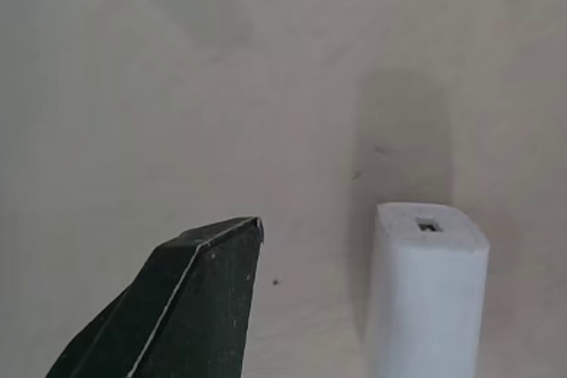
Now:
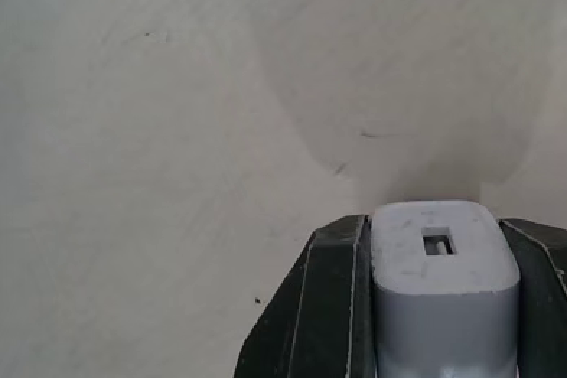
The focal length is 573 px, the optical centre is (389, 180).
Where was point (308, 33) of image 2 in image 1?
[343, 31]
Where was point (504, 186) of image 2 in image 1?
[476, 158]
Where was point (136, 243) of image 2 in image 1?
[167, 200]
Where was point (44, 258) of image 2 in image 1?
[71, 214]
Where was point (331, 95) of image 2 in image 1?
[355, 80]
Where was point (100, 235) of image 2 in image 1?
[133, 193]
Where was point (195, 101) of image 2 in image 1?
[245, 77]
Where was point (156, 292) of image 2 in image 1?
hidden
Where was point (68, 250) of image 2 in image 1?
[99, 206]
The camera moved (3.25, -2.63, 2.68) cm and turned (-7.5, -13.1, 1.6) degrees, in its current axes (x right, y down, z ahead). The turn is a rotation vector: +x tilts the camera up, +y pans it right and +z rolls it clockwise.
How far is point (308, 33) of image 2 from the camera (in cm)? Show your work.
Same point in image 1: (343, 31)
Lens distortion: small
With the camera's turn undone = (343, 31) rotated by (7.5, 13.1, -1.6) degrees = (470, -55)
Disparity in x = 470 - 308 = 162 px
Pixels from centre = 470 - 389 = 81 px
Depth = (focal length * move right - pixels from centre * move ahead) / disparity = (573 * 3.25 - 81 * 2.68) / 162 = (1862.25 - 217.08) / 162 = 1645.17 / 162 = 10.2 cm
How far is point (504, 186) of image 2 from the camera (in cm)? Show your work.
Same point in image 1: (476, 158)
Lens distortion: small
With the camera's turn undone = (476, 158) rotated by (7.5, 13.1, -1.6) degrees = (618, 73)
Disparity in x = 618 - 504 = 114 px
Pixels from centre = 618 - 389 = 229 px
Depth = (focal length * move right - pixels from centre * move ahead) / disparity = (573 * 3.25 - 229 * 2.68) / 114 = (1862.25 - 613.72) / 114 = 1248.53 / 114 = 11.0 cm
